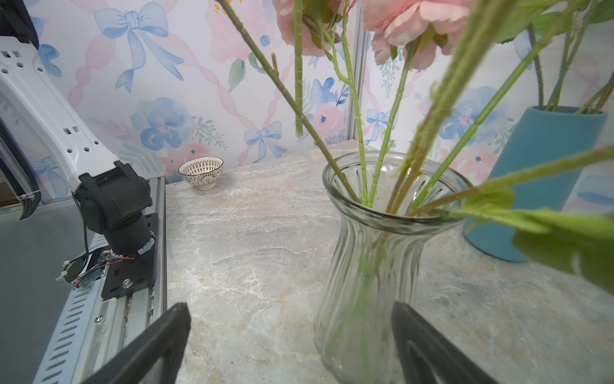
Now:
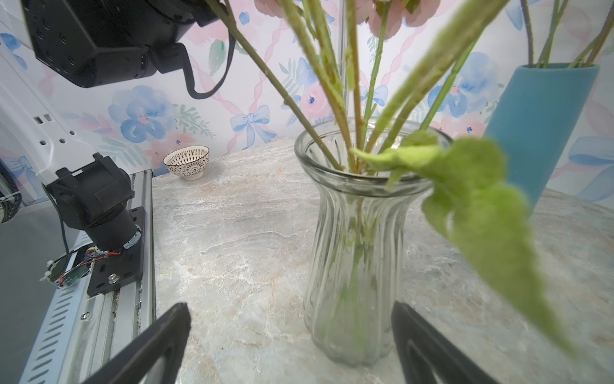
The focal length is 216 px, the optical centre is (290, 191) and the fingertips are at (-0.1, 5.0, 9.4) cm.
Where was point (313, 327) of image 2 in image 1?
[324, 348]
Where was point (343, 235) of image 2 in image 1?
[361, 262]
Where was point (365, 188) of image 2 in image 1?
[390, 225]
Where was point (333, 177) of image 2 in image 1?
[360, 212]
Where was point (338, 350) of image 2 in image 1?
[348, 373]
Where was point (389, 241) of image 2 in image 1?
[406, 273]
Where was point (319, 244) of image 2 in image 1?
[336, 268]
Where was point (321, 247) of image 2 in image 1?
[338, 271]
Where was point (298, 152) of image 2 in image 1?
[326, 181]
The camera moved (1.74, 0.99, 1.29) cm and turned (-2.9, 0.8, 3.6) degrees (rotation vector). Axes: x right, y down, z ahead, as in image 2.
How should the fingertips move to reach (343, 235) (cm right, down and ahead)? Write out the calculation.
Same point in image 1: (361, 262)
Lens distortion: small
With the camera's turn undone = (361, 262) rotated by (2.9, -0.8, -3.6) degrees = (361, 245)
Shift in x = 361 − 343 = 18 px
Pixels from centre = 361 − 290 = 71 px
Depth = (focal length × move right − pixels from centre × move ahead) / shift = (216 × 1.74 − 71 × 1.29) / 18 = (375.84 − 91.59) / 18 = 284.25 / 18 = 15.8 cm
Right of the camera ≈ 3.9 cm
Down from the camera ≈ 3.0 cm
From the fingertips = (right, down, depth) − fingertips = (3.9, 3.0, 15.8) − (-0.1, 5.0, 9.4) = (4.0, -2.0, 6.4) cm
Between the fingers? no
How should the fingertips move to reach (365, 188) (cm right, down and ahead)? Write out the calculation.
Same point in image 1: (390, 225)
Lens distortion: small
With the camera's turn undone = (390, 225) rotated by (2.9, -0.8, -3.6) degrees = (387, 208)
Shift in x = 387 − 365 = 22 px
Pixels from centre = 387 − 290 = 97 px
Depth = (focal length × move right − pixels from centre × move ahead) / shift = (216 × 1.74 − 97 × 1.29) / 22 = (375.84 − 125.13) / 22 = 250.71 / 22 = 11.4 cm
Right of the camera = (x − centre x) × depth / focal length = (365 − 290) × 11.4 / 216 = 4.0 cm
Down from the camera = (y − centre y) × depth / focal length = (188 − 191) × 11.4 / 216 = -0.2 cm
From the fingertips = (right, down, depth) − fingertips = (4.0, -0.2, 11.4) − (-0.1, 5.0, 9.4) = (4.1, -5.2, 2.0) cm
Between the fingers? no
